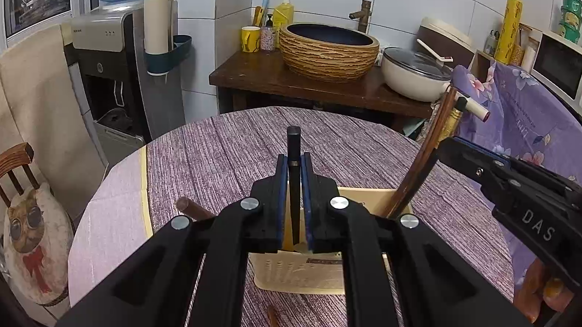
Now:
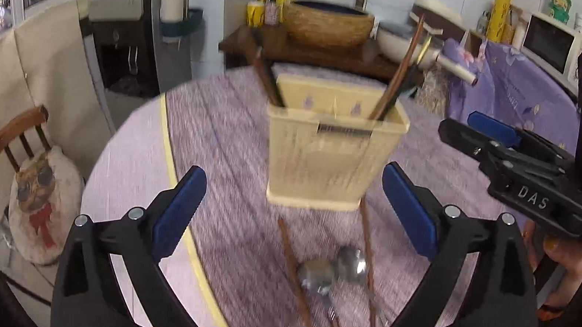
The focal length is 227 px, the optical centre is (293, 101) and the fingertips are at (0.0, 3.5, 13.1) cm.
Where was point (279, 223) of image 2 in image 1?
[268, 311]
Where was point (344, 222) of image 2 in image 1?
[337, 308]
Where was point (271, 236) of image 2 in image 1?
[260, 325]
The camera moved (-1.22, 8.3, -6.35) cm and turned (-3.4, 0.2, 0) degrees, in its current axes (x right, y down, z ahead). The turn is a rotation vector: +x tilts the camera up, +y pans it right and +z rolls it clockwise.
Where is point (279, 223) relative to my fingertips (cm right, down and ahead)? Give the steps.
Same point in image 1: (268, 311)
Lens distortion: too large to triangulate
Depth: about 25.5 cm
Right of the camera: about -1.8 cm
Down from the camera: about 15.3 cm
From the fingertips = (right, down, depth) - fingertips = (-1.8, 15.3, 25.5) - (0.0, 3.5, 13.1) = (-1.8, 11.8, 12.4) cm
Between the fingers? no
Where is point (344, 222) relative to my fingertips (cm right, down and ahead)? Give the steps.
Same point in image 1: (337, 308)
Lens distortion: too large to triangulate
Depth: about 26.6 cm
Right of the camera: about 6.7 cm
Down from the camera: about 16.1 cm
From the fingertips = (right, down, depth) - fingertips = (6.7, 16.1, 26.6) - (0.0, 3.5, 13.1) = (6.7, 12.6, 13.5) cm
Between the fingers? no
